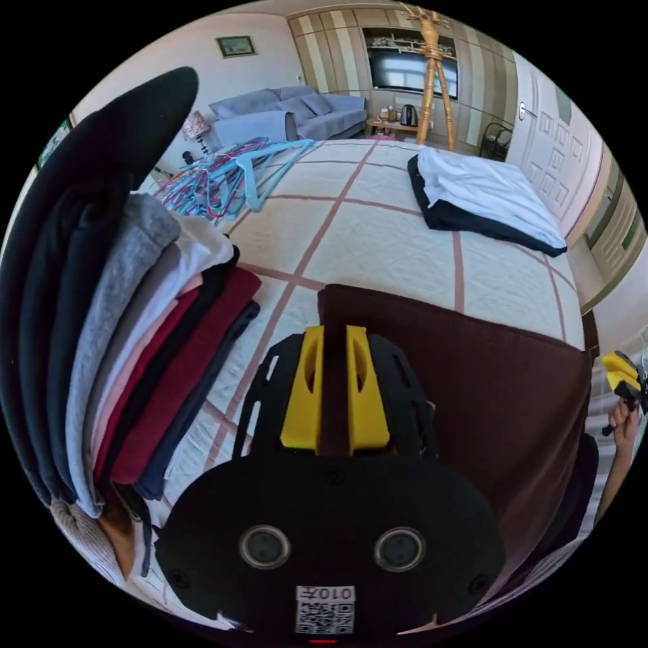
Tell me how far into the scene the spot at (175, 256) sits, measured from the camera. I need it in centimeters. Round it.
9
What's the camera's distance to the bed at (405, 229)? I need it in centimeters. Round it.
23
Find the real distance, not the image one, between the spot at (453, 412) and the bed at (405, 229). I need it in centimeters. Round it.
24
From the camera's point of view, how much farther is the spot at (320, 225) than the spot at (460, 468)? I need it in centimeters. Round it.
15
How far is the spot at (174, 336) from the spot at (320, 466)? I need it in centimeters. Round it.
15
So how far away from us is the spot at (320, 466) in this picture? I need it in centimeters. Round it.
5
